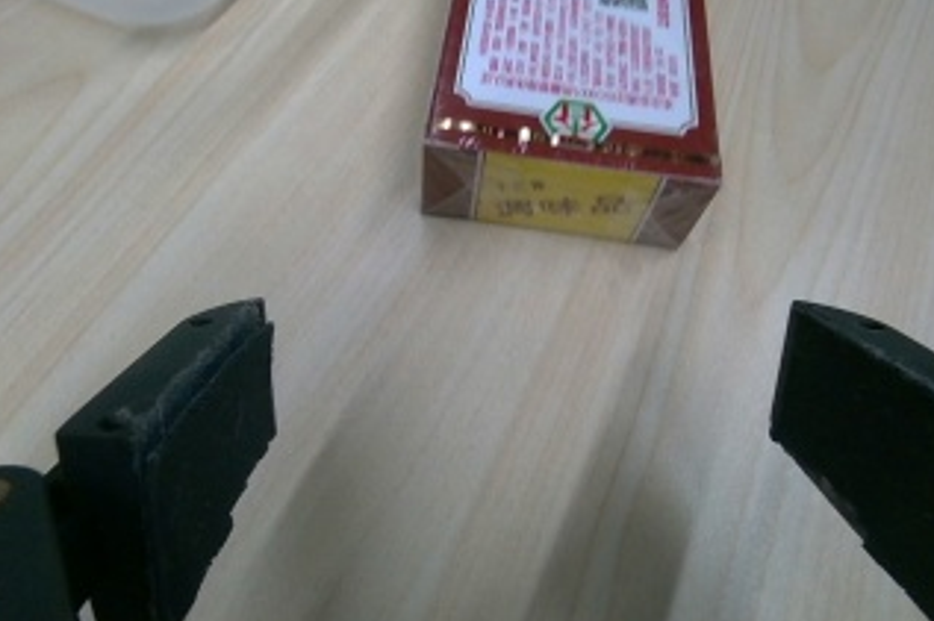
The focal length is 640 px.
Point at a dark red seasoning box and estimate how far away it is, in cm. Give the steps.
Location: (570, 130)
Edges: (434, 94), (711, 94)
Size in pixels = 711 - 434 = 277 px
Actual size ~ 5.8 cm
Distance = focal length * actual size / size in pixels = 640 * 5.8 / 277 = 13.4 cm
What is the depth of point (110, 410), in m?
0.064
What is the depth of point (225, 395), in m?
0.077
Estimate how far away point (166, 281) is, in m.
0.132
